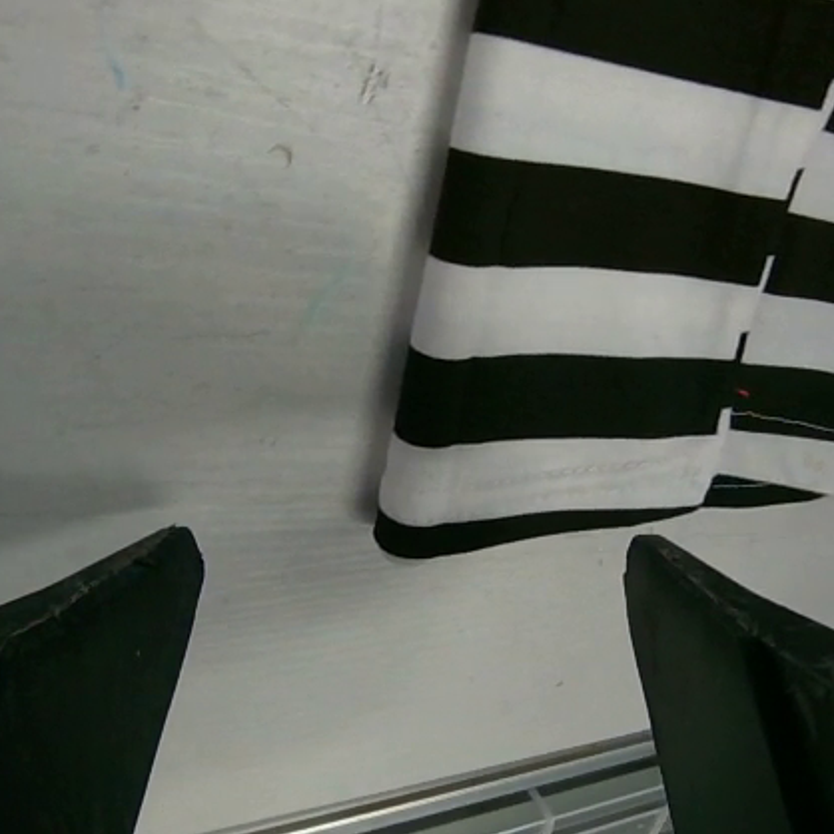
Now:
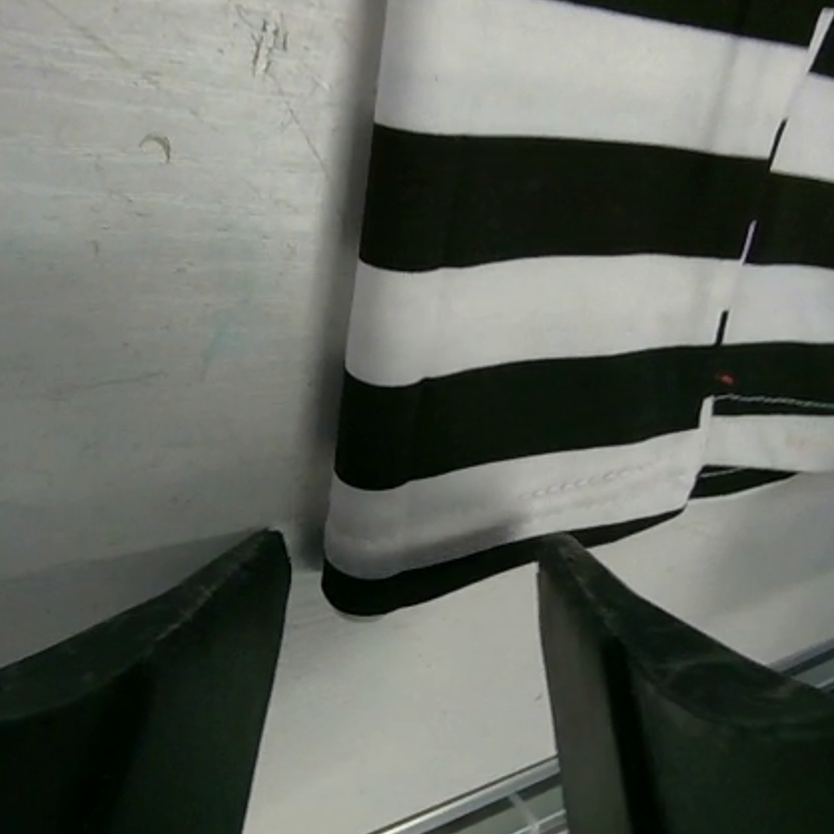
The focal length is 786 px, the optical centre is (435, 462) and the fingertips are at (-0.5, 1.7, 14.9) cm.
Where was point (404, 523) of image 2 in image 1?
[448, 480]
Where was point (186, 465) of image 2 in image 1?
[275, 411]
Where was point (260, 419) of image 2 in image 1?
[337, 380]
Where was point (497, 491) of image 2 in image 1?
[530, 465]
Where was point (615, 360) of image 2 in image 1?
[640, 362]
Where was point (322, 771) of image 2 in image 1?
[356, 720]
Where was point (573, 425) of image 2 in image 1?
[600, 416]
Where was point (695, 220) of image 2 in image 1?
[717, 249]
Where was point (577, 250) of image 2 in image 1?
[611, 264]
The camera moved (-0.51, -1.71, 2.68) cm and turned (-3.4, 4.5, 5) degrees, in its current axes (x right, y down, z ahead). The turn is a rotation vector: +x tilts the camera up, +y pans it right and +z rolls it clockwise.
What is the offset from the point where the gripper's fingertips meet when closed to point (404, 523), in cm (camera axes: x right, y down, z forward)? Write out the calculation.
Same point in image 1: (448, 480)
Lens distortion: small
With the camera's turn undone = (448, 480) rotated by (3.4, -4.5, -5) degrees = (386, 435)
Disparity in y = 435 - 523 = -88 px
Pixels from centre = 435 - 462 = -27 px
Depth = (focal length * move down - pixels from centre * move ahead) / disparity = (786 * (-1.71) - (-27) * 2.68) / (-88) = (-1344.06 - (-72.36)) / (-88) = -1271.7 / (-88) = 14.5 cm
Right of the camera = (x - centre x) * depth / focal length = (404 - 435) * 14.5 / 786 = -0.6 cm
Down from the camera = (y - centre y) * depth / focal length = (523 - 462) * 14.5 / 786 = 1.1 cm
Offset = (right, down, depth) - fingertips = (-0.6, 1.1, 14.5) - (-0.5, 1.7, 14.9) = (-0.1, -0.6, -0.4) cm
Between the fingers? yes
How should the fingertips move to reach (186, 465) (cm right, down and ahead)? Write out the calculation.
Same point in image 1: (275, 411)
Lens distortion: small
With the camera's turn undone = (275, 411) rotated by (3.4, -4.5, -5) degrees = (203, 380)
Disparity in y = 380 - 465 = -85 px
Pixels from centre = 380 - 462 = -82 px
Depth = (focal length * move down - pixels from centre * move ahead) / disparity = (786 * (-1.71) - (-82) * 2.68) / (-85) = (-1344.06 - (-219.76)) / (-85) = -1124.3 / (-85) = 13.2 cm
Right of the camera = (x - centre x) * depth / focal length = (186 - 435) * 13.2 / 786 = -4.2 cm
Down from the camera = (y - centre y) * depth / focal length = (465 - 462) * 13.2 / 786 = 0.1 cm
Offset = (right, down, depth) - fingertips = (-4.2, 0.1, 13.2) - (-0.5, 1.7, 14.9) = (-3.7, -1.6, -1.7) cm
Between the fingers? no
